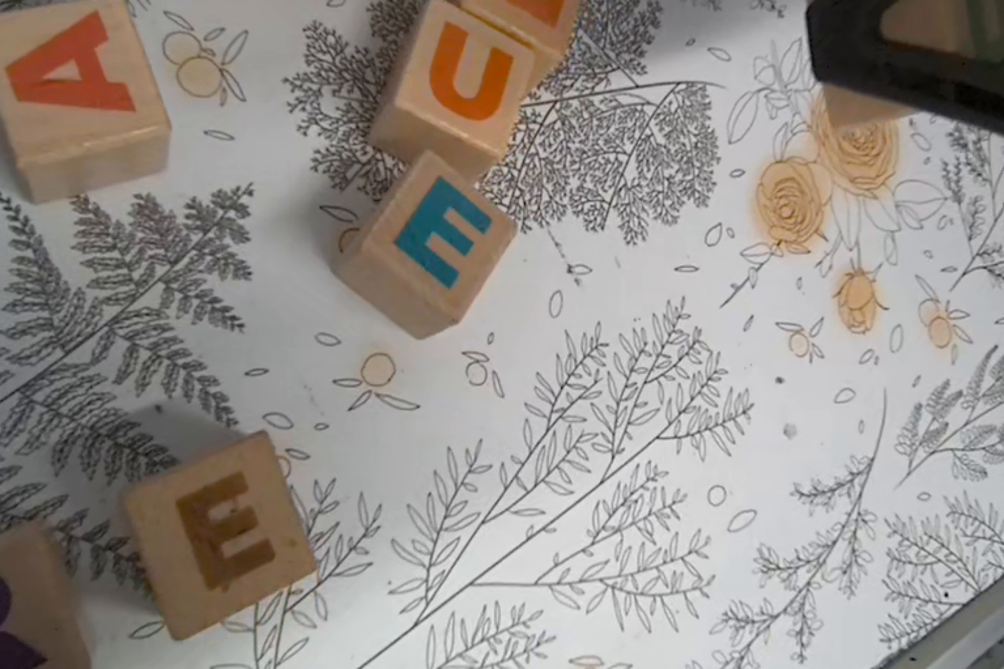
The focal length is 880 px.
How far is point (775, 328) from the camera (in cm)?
28.2
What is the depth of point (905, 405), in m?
0.301
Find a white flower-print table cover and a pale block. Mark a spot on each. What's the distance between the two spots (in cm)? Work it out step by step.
White flower-print table cover: pixel (813, 362), depth ~ 28.6 cm
Pale block: pixel (212, 515), depth ~ 17.6 cm
Difference across the image ~ 15.5 cm
Depth difference = 28.6 - 17.6 = 11.0 cm
Straight-line distance = sqrt(difference across the image**2 + depth difference**2) = sqrt(15.5**2 + 11.0**2) = 19.0 cm
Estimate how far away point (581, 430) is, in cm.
24.7
